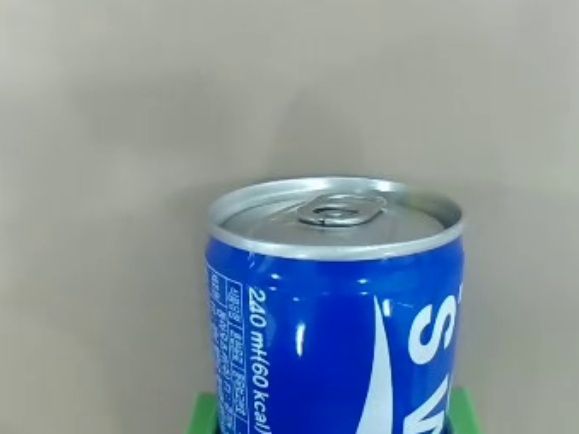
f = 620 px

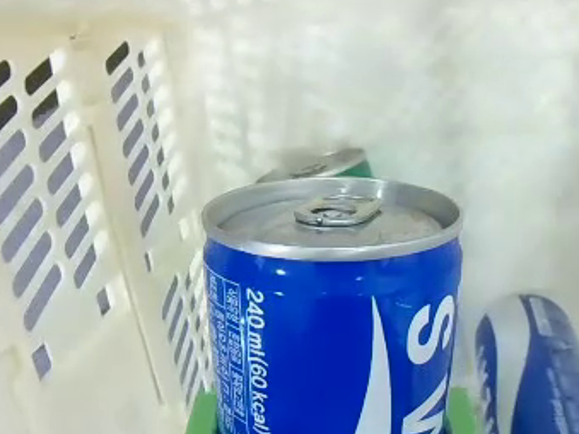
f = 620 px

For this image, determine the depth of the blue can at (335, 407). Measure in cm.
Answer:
10.6 centimeters.
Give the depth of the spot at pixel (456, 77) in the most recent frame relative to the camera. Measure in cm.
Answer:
27.0 centimeters.
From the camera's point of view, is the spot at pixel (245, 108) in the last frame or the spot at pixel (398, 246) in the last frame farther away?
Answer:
The spot at pixel (245, 108) in the last frame.
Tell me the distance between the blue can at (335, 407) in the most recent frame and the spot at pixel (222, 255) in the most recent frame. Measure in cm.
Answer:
3.4 centimeters.
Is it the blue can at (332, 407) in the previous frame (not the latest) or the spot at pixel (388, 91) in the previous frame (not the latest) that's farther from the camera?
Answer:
The spot at pixel (388, 91) in the previous frame (not the latest).
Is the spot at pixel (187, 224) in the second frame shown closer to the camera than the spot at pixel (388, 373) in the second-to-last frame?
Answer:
No.
